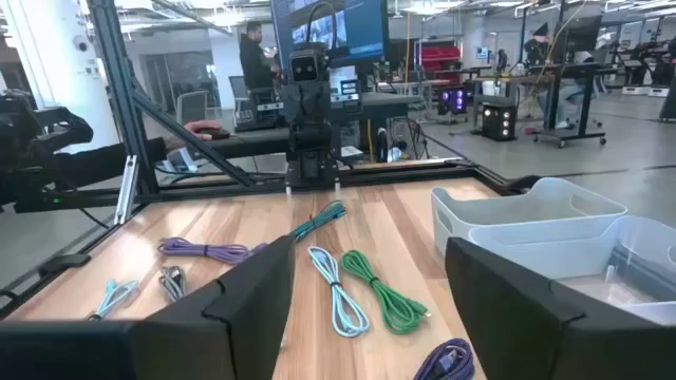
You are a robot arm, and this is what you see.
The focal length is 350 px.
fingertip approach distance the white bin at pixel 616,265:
9 inches
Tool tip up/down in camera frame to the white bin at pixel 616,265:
Down
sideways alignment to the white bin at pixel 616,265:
Right 12 inches
